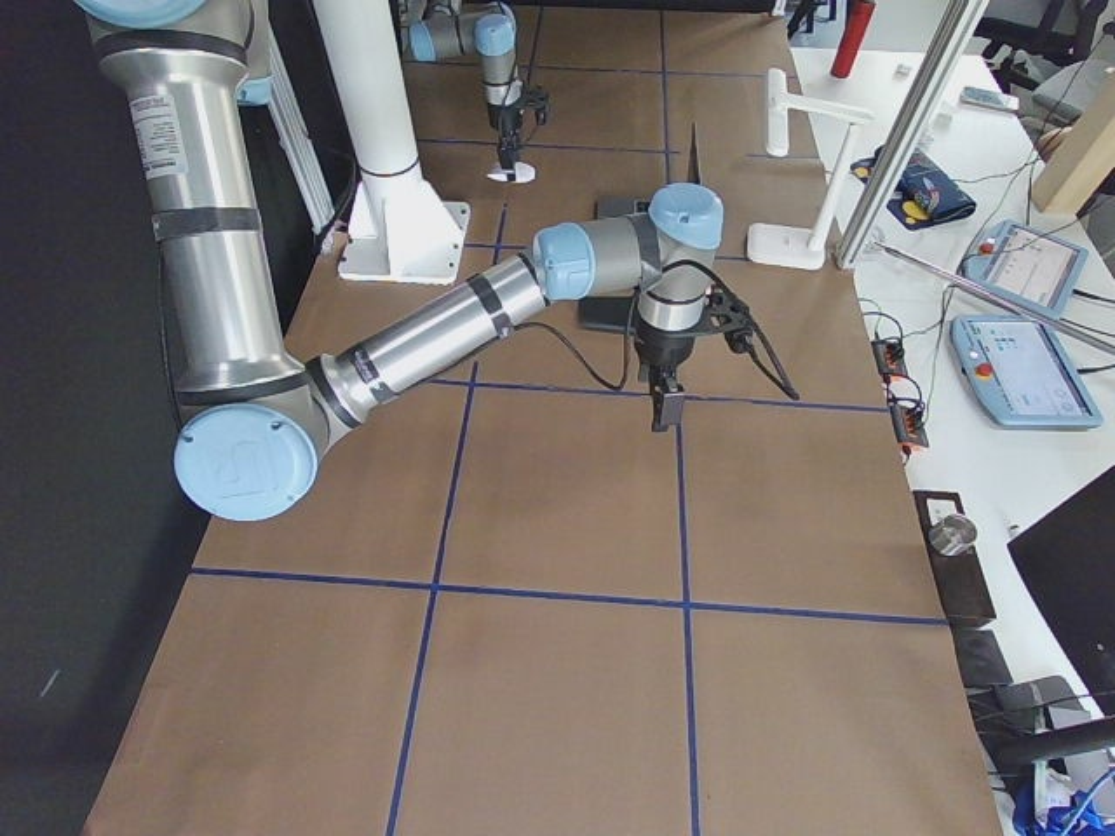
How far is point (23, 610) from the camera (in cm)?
82.3
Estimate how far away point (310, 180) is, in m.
1.34
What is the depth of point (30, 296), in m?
0.78
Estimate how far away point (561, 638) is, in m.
0.98
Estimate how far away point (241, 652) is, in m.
0.97
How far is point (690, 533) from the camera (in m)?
1.07
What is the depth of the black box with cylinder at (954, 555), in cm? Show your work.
Actual size ~ 22.3 cm
Opposite edges: (940, 491), (968, 619)
Apparent size = sqrt((968 - 940)**2 + (619 - 491)**2) = 131 px
Focal length ~ 640 px
Distance = focal length * actual size / apparent size = 640 * 22.3 / 131 = 108.9 cm
